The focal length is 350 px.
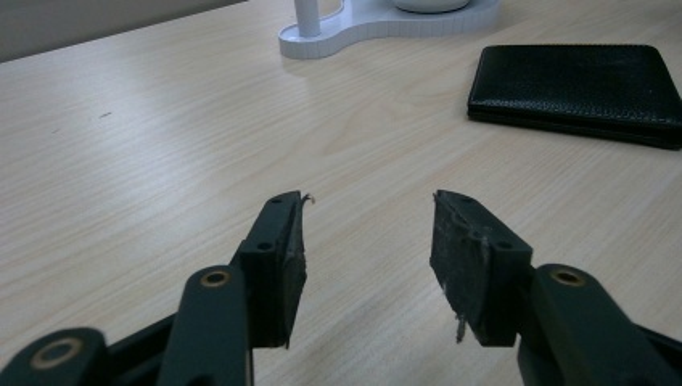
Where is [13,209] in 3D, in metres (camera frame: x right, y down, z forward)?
(-0.174, 0.009, 0.184)

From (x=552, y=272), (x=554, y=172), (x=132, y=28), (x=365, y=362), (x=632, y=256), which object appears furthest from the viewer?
(x=132, y=28)

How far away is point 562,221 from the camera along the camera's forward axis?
6.25 inches

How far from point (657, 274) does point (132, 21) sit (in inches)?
54.66

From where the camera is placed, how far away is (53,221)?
0.18m

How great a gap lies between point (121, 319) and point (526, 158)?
0.687ft

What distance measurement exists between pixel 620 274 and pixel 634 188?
61mm

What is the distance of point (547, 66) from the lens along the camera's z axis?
24.5 centimetres

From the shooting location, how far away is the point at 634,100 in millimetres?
204

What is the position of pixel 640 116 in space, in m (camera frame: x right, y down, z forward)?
(0.166, -0.043, 0.192)

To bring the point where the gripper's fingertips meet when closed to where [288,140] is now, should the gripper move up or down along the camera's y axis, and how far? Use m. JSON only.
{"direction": "up", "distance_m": 0.040}

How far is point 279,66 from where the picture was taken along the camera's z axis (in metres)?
0.30

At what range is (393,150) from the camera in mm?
206

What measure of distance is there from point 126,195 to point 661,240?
256 mm

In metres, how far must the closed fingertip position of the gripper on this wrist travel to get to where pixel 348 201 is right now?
0.06

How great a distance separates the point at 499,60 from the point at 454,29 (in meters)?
0.09

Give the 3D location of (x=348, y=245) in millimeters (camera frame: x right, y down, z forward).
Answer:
(3, 23, 155)

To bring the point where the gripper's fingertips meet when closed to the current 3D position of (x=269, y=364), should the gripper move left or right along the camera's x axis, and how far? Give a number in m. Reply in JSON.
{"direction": "left", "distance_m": 0.034}

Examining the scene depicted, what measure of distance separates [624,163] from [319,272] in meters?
0.17

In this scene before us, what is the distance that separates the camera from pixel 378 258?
0.489ft

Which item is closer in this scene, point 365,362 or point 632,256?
point 365,362

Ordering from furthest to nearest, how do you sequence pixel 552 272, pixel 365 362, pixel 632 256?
1. pixel 632 256
2. pixel 365 362
3. pixel 552 272

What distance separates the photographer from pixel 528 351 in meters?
0.07

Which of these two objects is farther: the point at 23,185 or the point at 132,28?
the point at 132,28

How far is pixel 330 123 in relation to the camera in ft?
0.76

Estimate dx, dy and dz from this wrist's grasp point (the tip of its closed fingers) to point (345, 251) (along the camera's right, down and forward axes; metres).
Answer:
(-0.008, 0.018, 0.039)

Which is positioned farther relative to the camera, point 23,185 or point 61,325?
point 23,185
